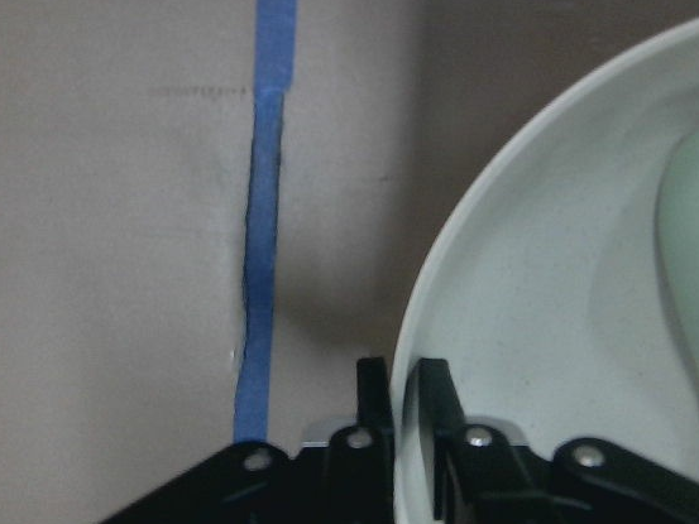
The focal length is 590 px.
Q: Work out how far the spot at (239, 477) is from the camera's viewpoint. Measure in cm.
A: 10.3 centimeters
Q: depth of the spot at (62, 5)
Measure in cm.
A: 15.1 centimeters
Q: Give the 3D distance separating the spot at (86, 109) and the spot at (426, 340). Measure in cm.
A: 10.9 centimeters
Q: Camera distance of the spot at (86, 109)? Measure in cm.
A: 15.9 centimeters
Q: Compared with the spot at (646, 240), is the spot at (91, 474) farther from the camera? Yes or no?
A: yes
